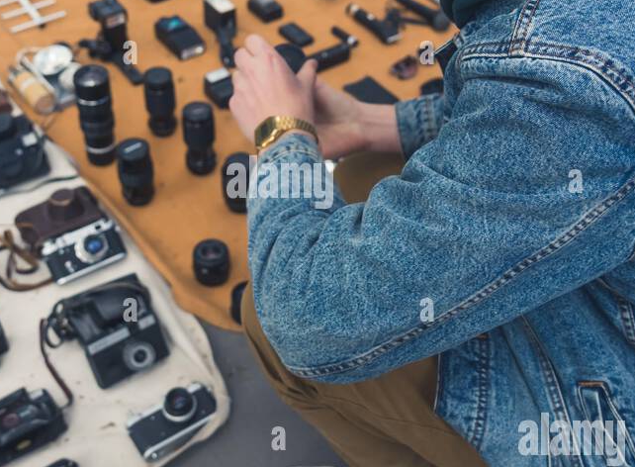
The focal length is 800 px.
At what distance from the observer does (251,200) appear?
1.41 m

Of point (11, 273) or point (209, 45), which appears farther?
point (209, 45)

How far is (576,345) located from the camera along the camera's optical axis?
135 centimetres

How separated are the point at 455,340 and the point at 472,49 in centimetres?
41

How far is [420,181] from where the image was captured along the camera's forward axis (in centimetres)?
111

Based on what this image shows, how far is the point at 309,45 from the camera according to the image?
3.17 metres

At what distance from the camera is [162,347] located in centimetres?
220

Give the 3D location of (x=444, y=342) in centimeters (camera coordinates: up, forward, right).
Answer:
(-16, 117, 18)

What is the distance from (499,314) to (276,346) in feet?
1.21

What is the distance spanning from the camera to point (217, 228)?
256 centimetres

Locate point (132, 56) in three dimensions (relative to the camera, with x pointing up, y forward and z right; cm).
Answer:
(69, 308, -72)

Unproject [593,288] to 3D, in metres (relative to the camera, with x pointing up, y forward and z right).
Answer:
(-0.09, 1.31, 0.44)

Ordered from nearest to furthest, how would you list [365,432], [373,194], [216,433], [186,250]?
[373,194] < [365,432] < [216,433] < [186,250]

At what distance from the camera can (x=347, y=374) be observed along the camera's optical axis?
124 cm

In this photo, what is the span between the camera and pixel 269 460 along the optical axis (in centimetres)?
207

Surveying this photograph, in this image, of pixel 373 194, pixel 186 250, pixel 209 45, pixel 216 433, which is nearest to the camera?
pixel 373 194

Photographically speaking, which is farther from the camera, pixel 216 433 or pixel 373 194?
pixel 216 433

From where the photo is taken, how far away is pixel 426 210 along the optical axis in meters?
1.08

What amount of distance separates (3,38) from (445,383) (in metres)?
2.45

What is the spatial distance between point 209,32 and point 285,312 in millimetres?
2238

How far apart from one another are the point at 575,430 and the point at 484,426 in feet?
0.51

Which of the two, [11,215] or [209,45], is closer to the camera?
[11,215]

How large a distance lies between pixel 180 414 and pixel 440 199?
1.20 meters
